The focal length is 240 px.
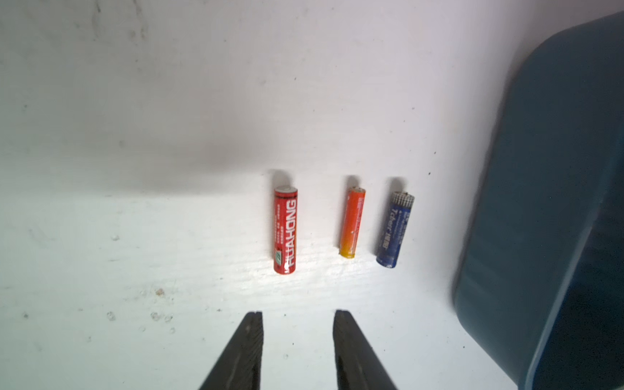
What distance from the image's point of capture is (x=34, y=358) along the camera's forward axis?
4.92 inches

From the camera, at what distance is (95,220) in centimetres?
11.6

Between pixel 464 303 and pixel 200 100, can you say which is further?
pixel 464 303

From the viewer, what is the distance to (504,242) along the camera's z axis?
167mm

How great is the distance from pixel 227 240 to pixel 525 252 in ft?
0.585

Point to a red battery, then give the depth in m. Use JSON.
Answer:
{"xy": [285, 230], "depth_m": 0.140}

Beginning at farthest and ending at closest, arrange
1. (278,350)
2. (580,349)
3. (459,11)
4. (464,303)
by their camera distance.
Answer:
(580,349) > (464,303) > (278,350) > (459,11)

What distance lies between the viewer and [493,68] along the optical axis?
163 millimetres

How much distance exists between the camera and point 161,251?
5.11 inches

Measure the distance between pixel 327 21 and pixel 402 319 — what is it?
0.676 feet

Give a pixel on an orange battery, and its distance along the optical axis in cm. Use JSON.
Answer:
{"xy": [351, 222], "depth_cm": 15.2}

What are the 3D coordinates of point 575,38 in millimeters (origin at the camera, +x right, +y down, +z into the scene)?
(146, -81, 138)

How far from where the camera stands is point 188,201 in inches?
5.00

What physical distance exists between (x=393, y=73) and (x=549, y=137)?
0.311ft

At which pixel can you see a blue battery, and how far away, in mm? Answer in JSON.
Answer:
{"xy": [395, 228], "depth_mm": 160}

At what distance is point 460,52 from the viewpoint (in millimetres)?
152

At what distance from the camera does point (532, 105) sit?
0.502 ft

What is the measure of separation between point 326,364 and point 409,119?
0.178 metres

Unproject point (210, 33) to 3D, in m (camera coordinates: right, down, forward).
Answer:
(-0.048, -0.071, 0.109)

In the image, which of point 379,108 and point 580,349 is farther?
point 580,349
